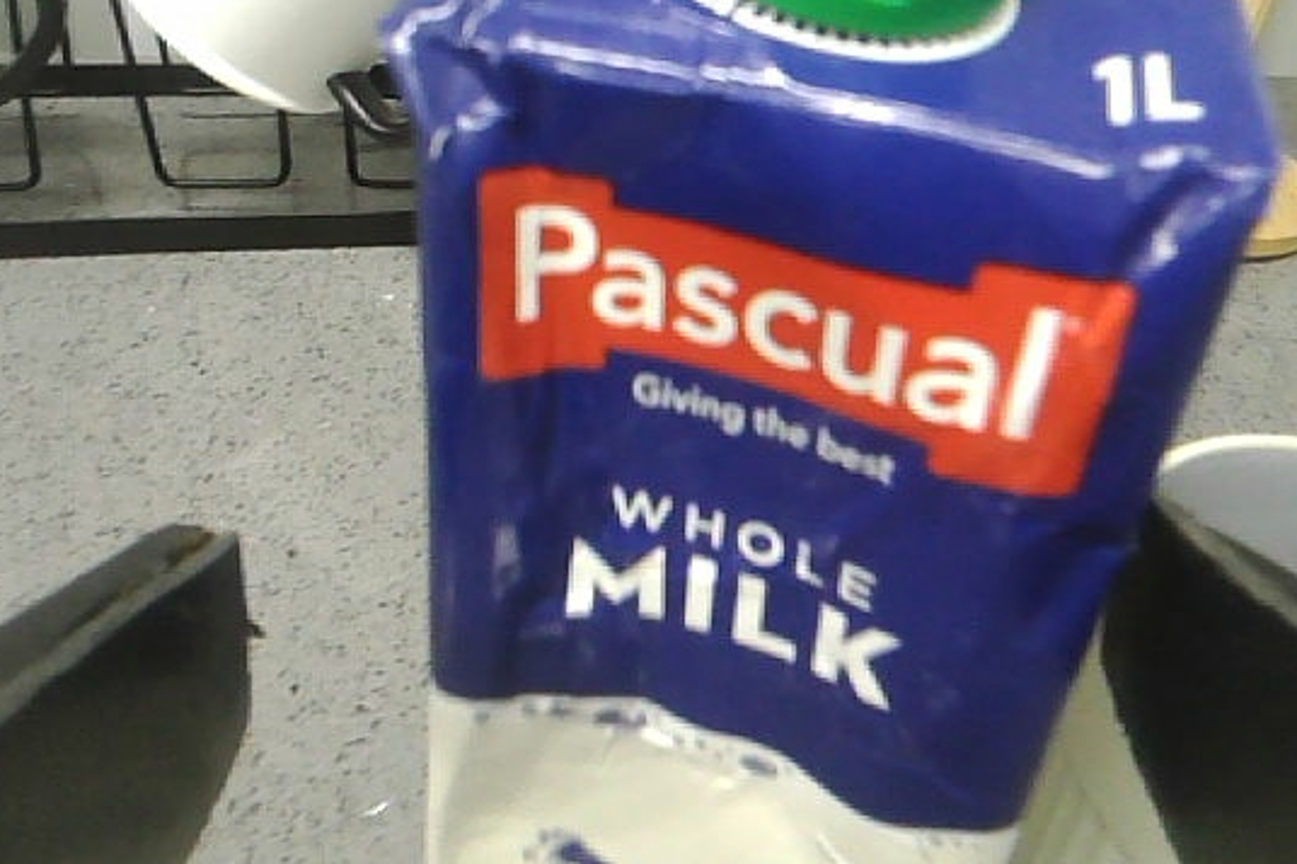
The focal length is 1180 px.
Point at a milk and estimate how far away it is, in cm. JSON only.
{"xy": [826, 407], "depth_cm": 8.1}
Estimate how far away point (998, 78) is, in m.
0.073
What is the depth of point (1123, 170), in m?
0.069
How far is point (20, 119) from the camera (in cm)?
45.3
